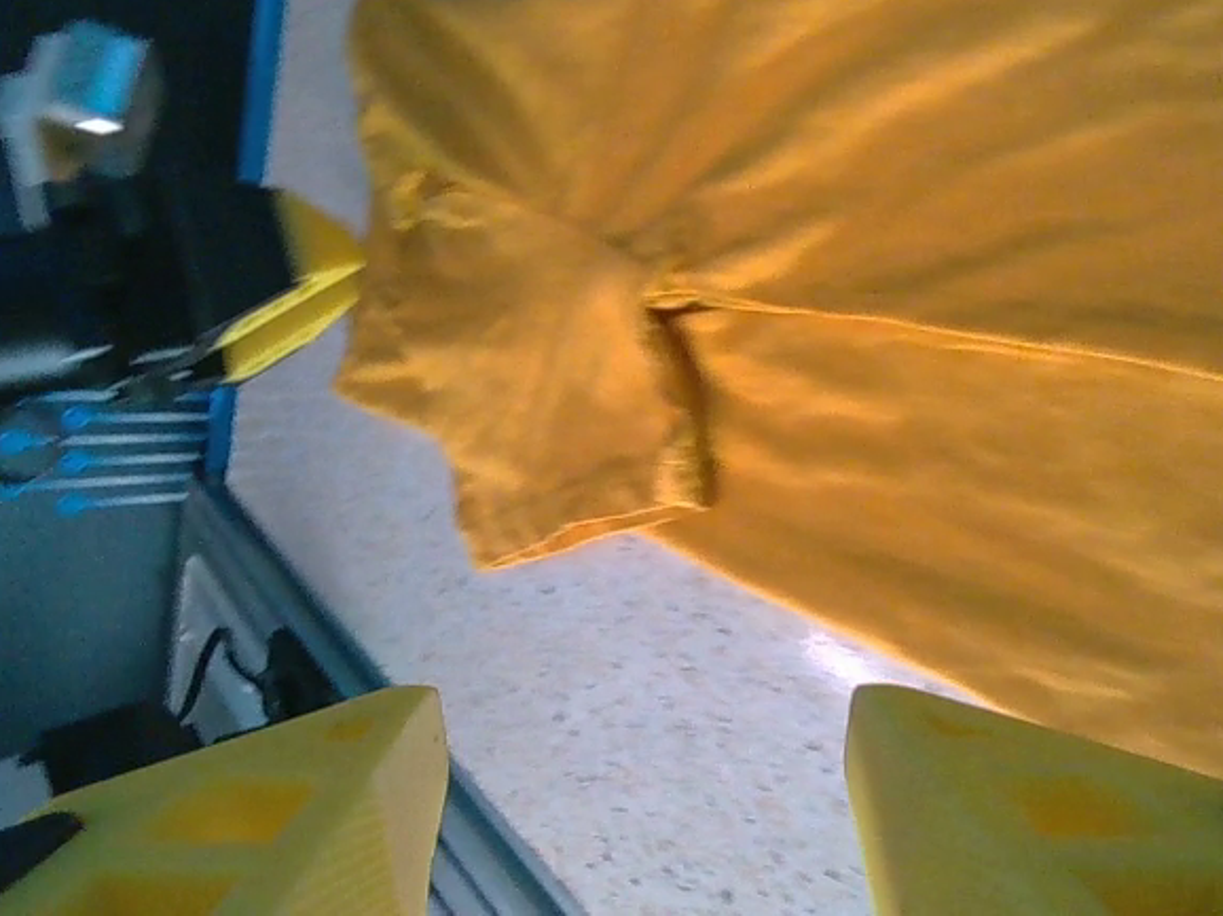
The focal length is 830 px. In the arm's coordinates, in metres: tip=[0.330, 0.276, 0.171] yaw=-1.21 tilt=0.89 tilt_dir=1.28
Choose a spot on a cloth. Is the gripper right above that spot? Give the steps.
Cloth: pixel (847, 254)
Where the gripper would land: (1085, 567)
Offset right in the image ≈ -0.062 m
Offset up in the image ≈ 0.086 m
Image right, in the arm's axes = (cos(yaw), sin(yaw)) = (cos(-1.21), sin(-1.21)) = (0.353, -0.936)
Image up, in the arm's axes = (-sin(yaw), cos(yaw)) = (0.936, 0.353)
Move = offset right · image right + offset up · image up = -0.062 · (0.353, -0.936) + 0.086 · (0.936, 0.353) = (0.059, 0.088) m
New position = tip + move = (0.330, 0.276) + (0.059, 0.088) = (0.389, 0.364) m
Distance to move = √(0.059² + 0.088²) = 0.106 m
Lined up (within 0.02 m)? 0.106 ≥ 0.02, so no
